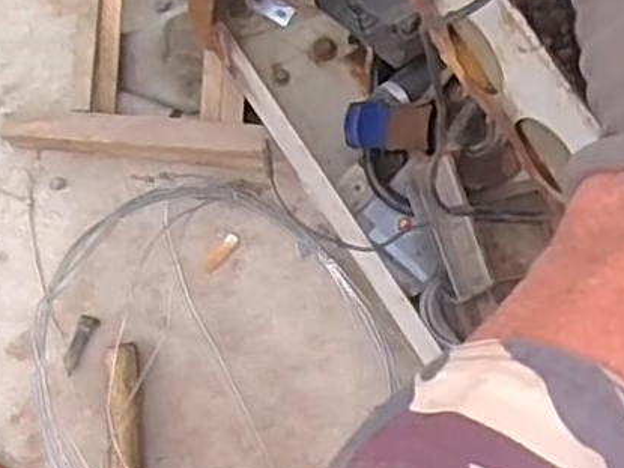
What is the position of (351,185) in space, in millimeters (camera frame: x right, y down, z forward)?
(31, -40, 746)

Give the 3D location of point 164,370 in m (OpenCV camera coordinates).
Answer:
(-0.140, 0.130, 0.787)

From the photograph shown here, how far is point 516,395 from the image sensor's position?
211mm

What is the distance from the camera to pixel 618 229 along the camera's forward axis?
24.4 cm

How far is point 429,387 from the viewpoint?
9.02 inches

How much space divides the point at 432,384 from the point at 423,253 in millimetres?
510

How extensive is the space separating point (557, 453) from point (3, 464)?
66.3 cm

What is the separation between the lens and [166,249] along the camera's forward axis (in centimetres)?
80.0

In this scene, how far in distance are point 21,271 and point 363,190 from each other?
327 mm

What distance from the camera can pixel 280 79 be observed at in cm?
75.4

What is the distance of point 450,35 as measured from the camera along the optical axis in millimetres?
401

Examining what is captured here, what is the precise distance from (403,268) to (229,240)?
0.578 feet

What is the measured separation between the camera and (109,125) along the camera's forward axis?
2.447 ft

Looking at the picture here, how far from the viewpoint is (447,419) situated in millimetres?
213

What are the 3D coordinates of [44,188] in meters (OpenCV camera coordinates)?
(-0.253, -0.043, 0.783)

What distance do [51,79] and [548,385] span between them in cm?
68.6

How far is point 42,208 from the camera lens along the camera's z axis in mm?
783

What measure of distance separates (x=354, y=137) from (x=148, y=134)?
0.19 metres
